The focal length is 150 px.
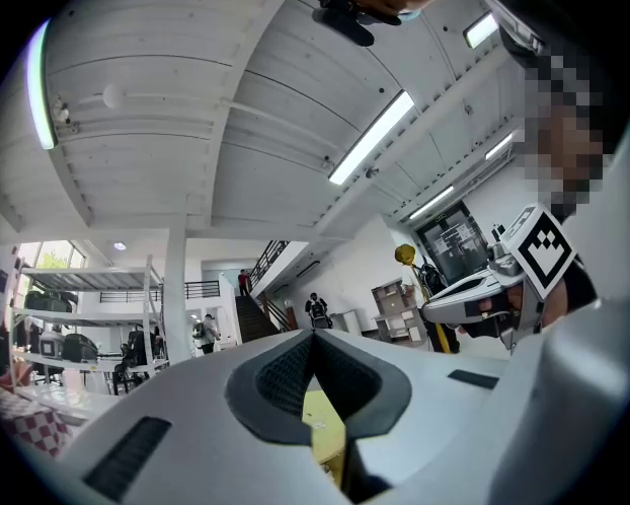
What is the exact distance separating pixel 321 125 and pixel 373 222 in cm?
256.9

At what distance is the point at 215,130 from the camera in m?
0.950

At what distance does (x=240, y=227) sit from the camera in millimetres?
2233

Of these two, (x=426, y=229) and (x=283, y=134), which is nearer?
(x=283, y=134)

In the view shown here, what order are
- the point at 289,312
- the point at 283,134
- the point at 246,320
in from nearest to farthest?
1. the point at 283,134
2. the point at 289,312
3. the point at 246,320

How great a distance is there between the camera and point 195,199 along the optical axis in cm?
163.8

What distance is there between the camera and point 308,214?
9.052 ft

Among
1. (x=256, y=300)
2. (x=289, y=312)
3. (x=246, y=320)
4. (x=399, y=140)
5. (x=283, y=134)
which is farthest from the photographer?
(x=256, y=300)

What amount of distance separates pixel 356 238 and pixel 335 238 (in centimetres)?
66.6

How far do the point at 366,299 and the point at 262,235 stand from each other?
283.4cm

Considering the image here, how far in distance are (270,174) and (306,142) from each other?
586 millimetres

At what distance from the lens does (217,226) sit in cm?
199.6

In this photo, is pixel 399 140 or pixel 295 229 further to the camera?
pixel 295 229

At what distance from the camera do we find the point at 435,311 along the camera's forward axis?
6.08 inches

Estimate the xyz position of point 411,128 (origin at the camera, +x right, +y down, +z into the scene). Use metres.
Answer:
(1.275, -1.641, 1.496)

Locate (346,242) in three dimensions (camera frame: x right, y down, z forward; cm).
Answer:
(85.4, -26.0, 403.6)

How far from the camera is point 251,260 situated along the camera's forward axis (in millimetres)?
7950

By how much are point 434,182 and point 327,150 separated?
282.5 centimetres

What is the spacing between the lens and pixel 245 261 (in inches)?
305.94

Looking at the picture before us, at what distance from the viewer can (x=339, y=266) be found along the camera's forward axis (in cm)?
422.8

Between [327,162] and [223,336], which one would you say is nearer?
[327,162]

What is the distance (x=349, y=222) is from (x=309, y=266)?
66.63 inches

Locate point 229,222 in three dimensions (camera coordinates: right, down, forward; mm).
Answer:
(-1311, -464, 2143)
